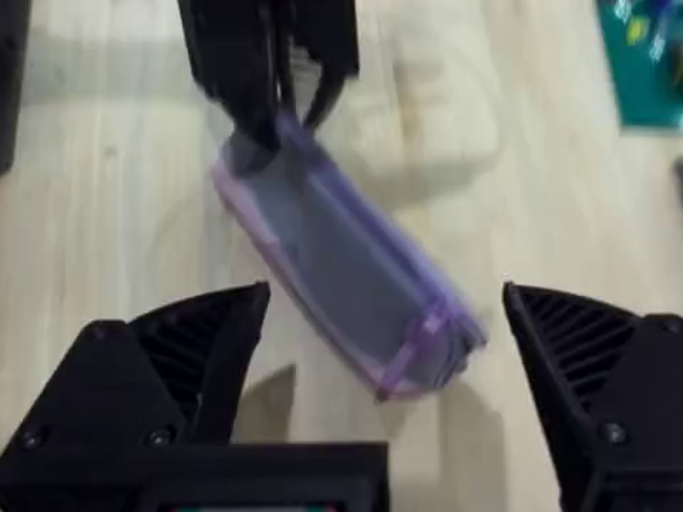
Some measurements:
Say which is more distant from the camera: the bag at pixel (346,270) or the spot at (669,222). spot at (669,222)
